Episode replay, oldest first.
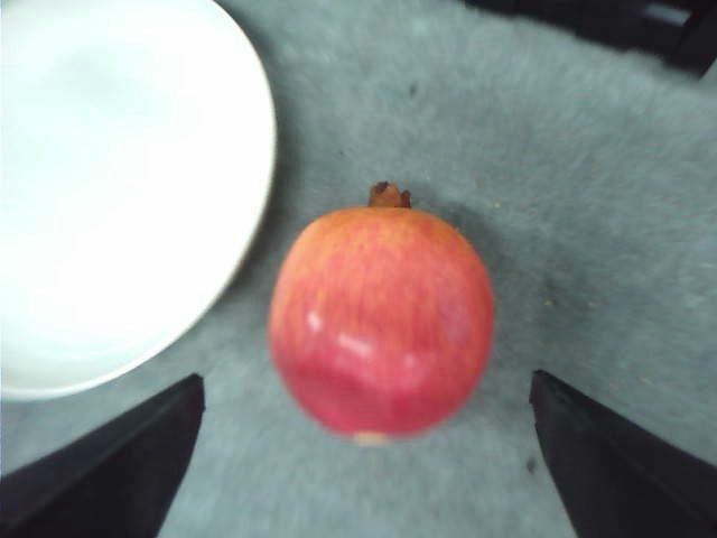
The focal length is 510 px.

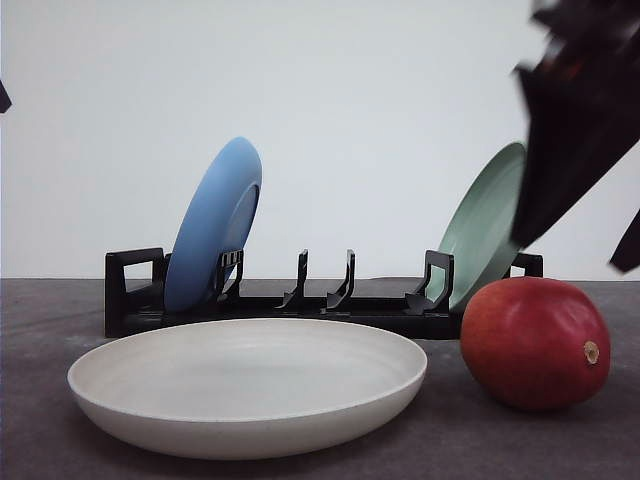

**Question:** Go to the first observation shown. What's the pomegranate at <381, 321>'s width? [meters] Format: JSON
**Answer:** {"value_m": 0.073}

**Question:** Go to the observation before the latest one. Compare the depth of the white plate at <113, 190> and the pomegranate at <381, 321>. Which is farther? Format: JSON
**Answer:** {"value": "white plate"}

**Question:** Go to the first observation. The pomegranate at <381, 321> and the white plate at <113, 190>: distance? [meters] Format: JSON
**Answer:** {"value_m": 0.173}

